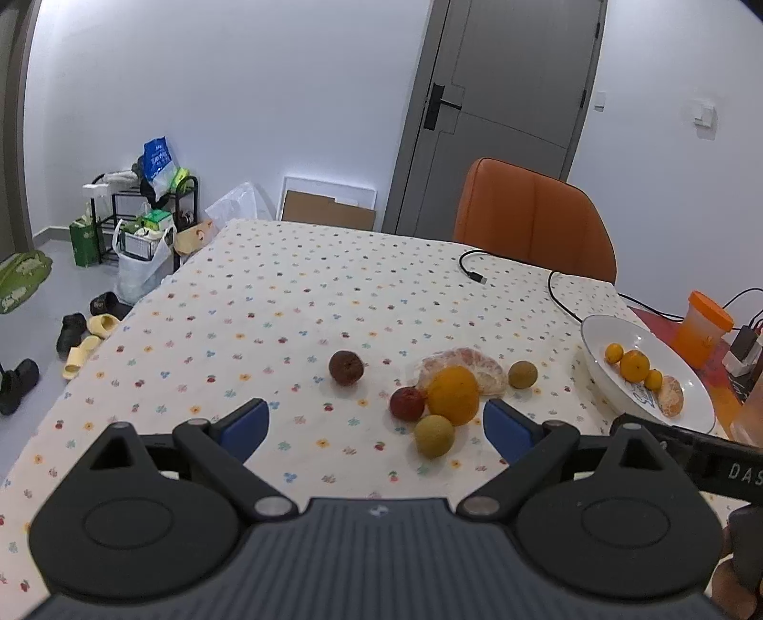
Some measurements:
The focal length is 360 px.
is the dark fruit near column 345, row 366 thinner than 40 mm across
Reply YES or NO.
YES
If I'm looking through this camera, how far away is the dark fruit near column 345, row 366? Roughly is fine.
around 25 cm
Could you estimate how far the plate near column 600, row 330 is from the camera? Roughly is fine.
around 36 cm
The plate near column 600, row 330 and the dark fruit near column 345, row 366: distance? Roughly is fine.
around 31 cm
